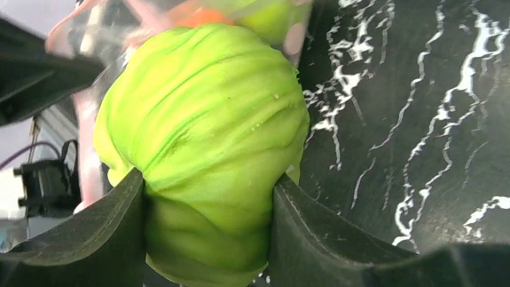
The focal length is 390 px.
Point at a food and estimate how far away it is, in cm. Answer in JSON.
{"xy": [201, 118], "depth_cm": 11.9}
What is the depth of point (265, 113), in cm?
12.4
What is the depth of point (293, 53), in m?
0.358
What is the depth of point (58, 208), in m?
0.563
